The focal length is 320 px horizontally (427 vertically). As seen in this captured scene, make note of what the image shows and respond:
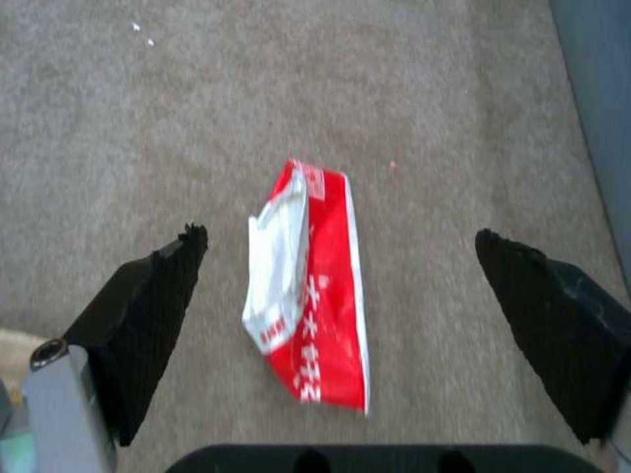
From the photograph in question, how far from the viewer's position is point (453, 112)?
1.224ft

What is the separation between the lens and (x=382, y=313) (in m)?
0.276

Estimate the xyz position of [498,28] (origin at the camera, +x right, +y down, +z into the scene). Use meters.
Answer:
(0.251, -0.215, 0.436)

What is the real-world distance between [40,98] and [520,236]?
1.636 feet

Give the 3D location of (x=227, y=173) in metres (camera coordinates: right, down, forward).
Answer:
(-0.087, -0.047, 0.314)

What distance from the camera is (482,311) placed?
0.286m

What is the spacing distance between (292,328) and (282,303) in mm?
16

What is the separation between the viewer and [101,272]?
0.266 meters

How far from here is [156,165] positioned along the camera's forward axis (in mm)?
310

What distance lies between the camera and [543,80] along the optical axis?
0.407 m

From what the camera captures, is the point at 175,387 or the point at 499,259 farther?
the point at 175,387

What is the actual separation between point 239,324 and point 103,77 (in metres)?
0.261

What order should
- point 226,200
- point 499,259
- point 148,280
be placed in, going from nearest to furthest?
point 148,280 < point 499,259 < point 226,200

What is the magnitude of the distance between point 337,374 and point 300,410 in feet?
0.116

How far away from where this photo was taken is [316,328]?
0.250m

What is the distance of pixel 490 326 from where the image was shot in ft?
0.921

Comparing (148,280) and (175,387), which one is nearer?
(148,280)

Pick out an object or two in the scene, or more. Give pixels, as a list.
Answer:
- packet [309, 296]
